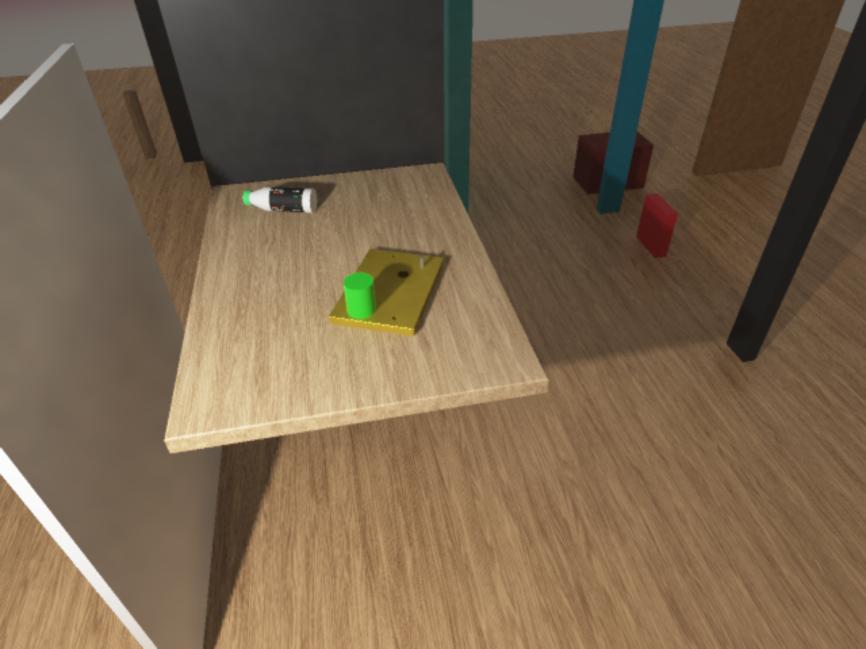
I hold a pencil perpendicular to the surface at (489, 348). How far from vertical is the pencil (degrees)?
0 deg
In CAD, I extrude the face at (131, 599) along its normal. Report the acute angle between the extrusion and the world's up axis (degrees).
90 deg
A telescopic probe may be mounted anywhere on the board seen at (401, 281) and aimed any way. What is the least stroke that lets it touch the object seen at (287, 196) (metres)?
0.19 m
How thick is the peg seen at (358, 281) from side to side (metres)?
0.05 m
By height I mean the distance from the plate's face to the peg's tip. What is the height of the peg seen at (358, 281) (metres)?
0.06 m
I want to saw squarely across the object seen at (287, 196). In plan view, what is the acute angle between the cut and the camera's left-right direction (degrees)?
82 deg
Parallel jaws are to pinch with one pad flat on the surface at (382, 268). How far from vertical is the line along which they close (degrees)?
0 deg
